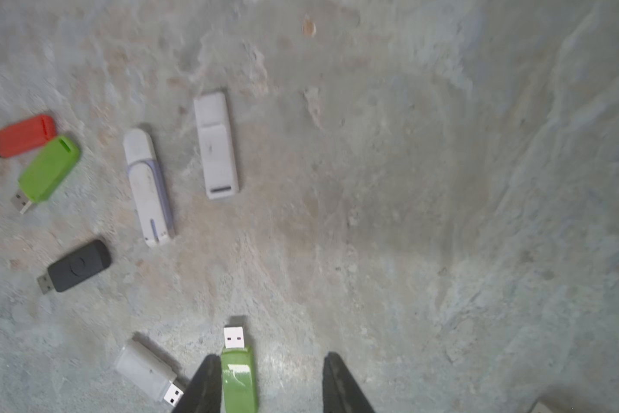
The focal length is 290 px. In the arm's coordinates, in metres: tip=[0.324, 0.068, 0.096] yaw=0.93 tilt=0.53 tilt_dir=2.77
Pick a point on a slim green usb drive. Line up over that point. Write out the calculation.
Slim green usb drive: pixel (239, 381)
Where the gripper would land: (294, 295)
Error right in the image ≈ -0.033 m
Error up in the image ≈ -0.050 m
Image right, in the arm's axes = (cos(yaw), sin(yaw)) = (cos(0.93), sin(0.93)) = (0.598, 0.802)
Image up, in the arm's axes = (-sin(yaw), cos(yaw)) = (-0.802, 0.598)
Move = error right × image right + error up × image up = -0.033 × (0.598, 0.802) + (-0.050) × (-0.802, 0.598) = (0.020, -0.056) m
Goal = tip + move = (0.324, 0.068) + (0.020, -0.056) = (0.344, 0.012) m
Length of the move = √(0.020² + (-0.056)²) = 0.059 m
Lined up before moving (within 0.02 m)? 0.059 ≥ 0.02, so no
